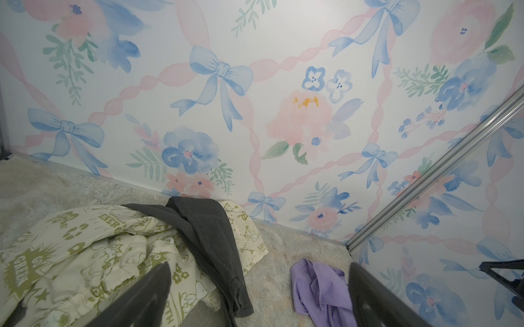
[INFO] the charcoal garment located at <197, 216> left or right of hand: left
[INFO] the charcoal garment located at <197, 216> depth along approach from the fingertips (m): 0.265
